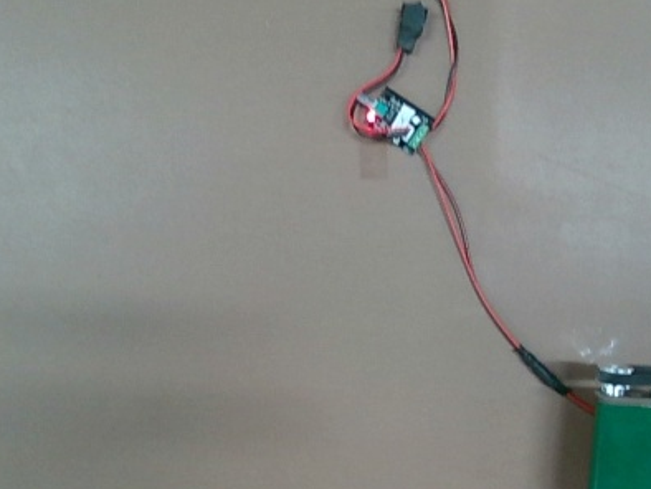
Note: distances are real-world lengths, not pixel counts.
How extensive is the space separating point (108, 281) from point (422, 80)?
1.034 feet

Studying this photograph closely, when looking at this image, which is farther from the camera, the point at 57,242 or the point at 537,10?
the point at 57,242

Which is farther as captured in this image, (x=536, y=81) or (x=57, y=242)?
(x=57, y=242)

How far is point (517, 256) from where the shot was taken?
0.537 metres

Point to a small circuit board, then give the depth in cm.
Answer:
(395,118), 53.3 cm

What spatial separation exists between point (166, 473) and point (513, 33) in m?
0.481

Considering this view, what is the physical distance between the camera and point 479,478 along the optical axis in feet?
1.781

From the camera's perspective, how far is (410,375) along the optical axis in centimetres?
54.6

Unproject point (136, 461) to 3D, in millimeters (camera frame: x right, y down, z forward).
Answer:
(-167, 193, 567)

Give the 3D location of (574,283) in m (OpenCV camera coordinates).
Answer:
(0.214, 0.033, 0.533)

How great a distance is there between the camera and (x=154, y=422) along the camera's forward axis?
565 mm

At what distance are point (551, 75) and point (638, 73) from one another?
0.074 metres

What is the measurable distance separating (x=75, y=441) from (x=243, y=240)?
0.767ft

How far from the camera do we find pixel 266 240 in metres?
0.554

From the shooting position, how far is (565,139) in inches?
20.95

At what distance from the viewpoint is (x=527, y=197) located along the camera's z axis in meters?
0.536

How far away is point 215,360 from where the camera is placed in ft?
1.835
